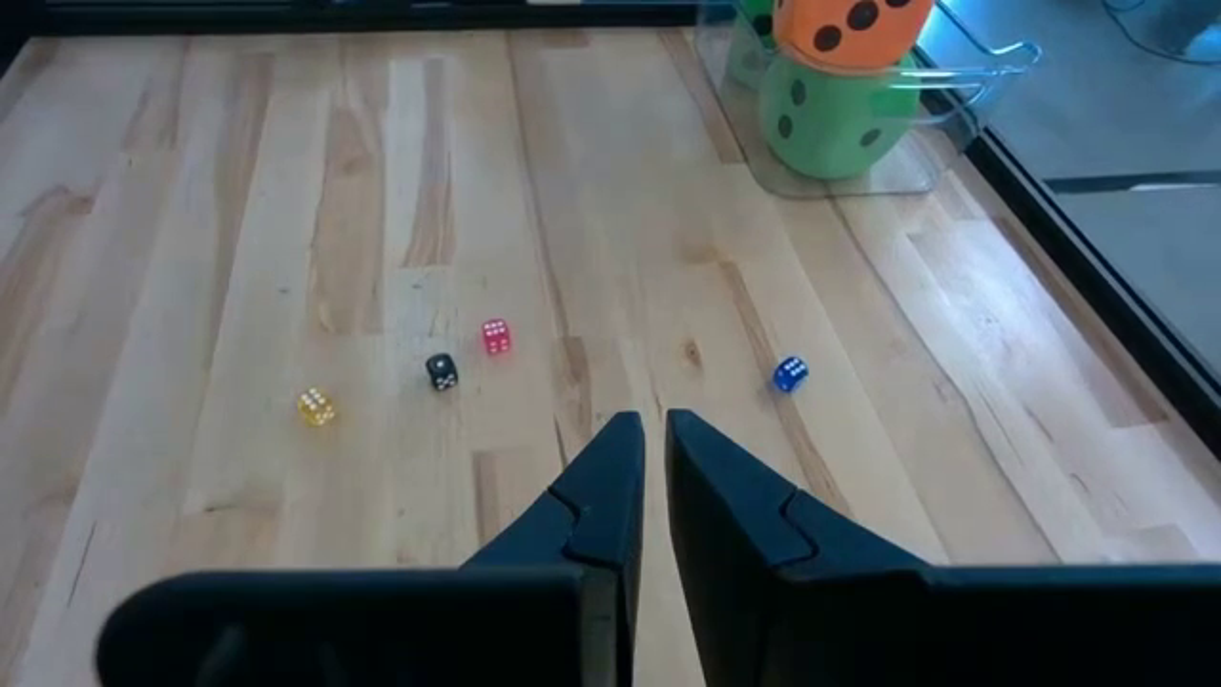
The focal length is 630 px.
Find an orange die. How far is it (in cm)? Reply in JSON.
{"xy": [849, 37], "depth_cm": 36.9}
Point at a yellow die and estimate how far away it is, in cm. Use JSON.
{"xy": [315, 409], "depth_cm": 31.1}
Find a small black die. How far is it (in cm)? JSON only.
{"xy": [443, 371], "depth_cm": 32.3}
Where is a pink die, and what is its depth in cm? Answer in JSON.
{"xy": [493, 327], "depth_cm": 34.7}
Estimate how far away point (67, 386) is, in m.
0.31
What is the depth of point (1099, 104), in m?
2.25
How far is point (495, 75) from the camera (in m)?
0.51
